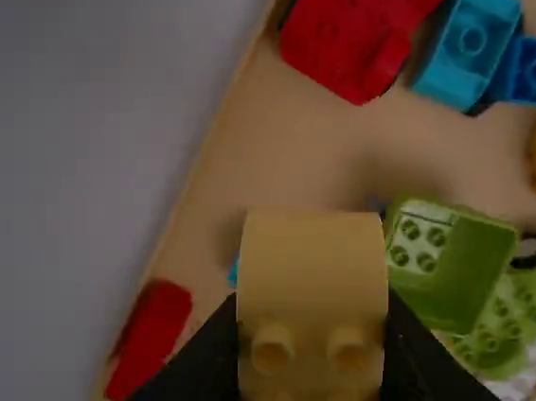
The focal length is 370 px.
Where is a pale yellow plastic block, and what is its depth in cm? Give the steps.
Location: (313, 283)
Edges: (237, 305), (386, 305)
Size in pixels = 386 - 237 = 149 px
Physical size ≈ 3.2 cm
Depth = focal length * physical size / size in pixels = 370 * 3.2 / 149 = 7.9 cm
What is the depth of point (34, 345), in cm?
24.1
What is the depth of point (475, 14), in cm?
17.5
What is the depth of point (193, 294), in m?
0.23
